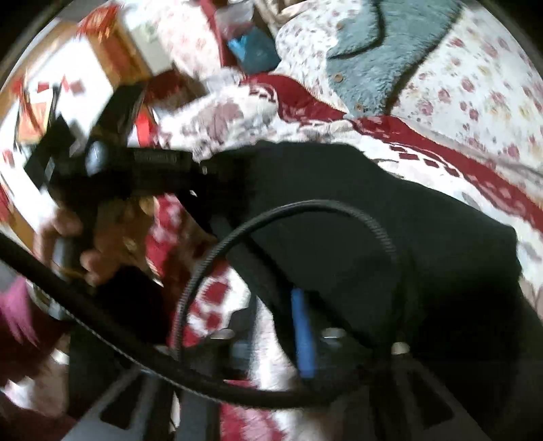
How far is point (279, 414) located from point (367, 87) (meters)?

About 0.530 meters.

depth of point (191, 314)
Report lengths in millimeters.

About 162 millimeters.

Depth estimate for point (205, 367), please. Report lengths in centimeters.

About 6.2 centimeters.

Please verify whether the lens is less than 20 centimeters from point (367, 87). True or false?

False.

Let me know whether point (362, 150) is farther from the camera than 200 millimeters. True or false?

True.

